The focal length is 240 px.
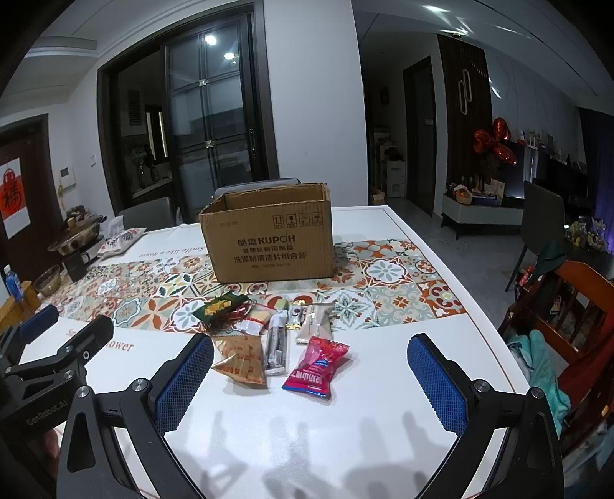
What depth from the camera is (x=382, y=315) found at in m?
0.346

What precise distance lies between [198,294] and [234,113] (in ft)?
4.858

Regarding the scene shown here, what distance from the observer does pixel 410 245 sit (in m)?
0.530

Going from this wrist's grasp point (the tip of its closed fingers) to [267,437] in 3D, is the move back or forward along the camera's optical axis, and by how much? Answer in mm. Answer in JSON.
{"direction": "forward", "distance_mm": 70}

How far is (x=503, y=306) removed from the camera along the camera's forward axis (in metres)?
1.213

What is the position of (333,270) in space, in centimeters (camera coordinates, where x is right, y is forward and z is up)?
(4.3, 43.8, -1.0)

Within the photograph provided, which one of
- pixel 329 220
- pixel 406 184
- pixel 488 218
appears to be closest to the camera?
pixel 329 220

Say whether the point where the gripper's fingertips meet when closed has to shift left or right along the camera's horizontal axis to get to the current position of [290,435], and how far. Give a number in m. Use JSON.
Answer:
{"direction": "left", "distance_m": 0.023}

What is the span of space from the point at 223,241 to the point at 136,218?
0.879 m

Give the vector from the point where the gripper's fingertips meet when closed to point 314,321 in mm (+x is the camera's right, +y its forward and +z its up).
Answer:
(4, 192, -42)

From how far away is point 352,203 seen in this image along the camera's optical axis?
1.596 metres

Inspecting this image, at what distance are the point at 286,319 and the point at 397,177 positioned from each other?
11.977 feet

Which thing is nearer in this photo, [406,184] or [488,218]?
[488,218]

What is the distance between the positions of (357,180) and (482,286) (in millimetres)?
1224

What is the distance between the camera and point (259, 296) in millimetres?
418

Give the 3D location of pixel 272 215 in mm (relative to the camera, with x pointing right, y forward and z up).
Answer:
(-62, 377, 81)

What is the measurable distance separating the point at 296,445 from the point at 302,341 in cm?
14.5

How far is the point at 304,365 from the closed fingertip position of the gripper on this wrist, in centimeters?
15.6

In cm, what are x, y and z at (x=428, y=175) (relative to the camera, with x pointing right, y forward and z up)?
(154.0, 267.1, 115.9)

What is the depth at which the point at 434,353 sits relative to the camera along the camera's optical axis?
0.281ft

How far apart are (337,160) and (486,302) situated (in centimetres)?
140.3

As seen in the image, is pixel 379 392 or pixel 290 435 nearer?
pixel 290 435

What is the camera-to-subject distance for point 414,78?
2291mm

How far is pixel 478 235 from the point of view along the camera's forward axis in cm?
216.7

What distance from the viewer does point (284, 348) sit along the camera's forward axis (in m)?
0.308

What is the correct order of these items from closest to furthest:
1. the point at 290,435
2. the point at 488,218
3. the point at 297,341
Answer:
the point at 290,435 → the point at 297,341 → the point at 488,218

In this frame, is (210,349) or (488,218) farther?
(488,218)
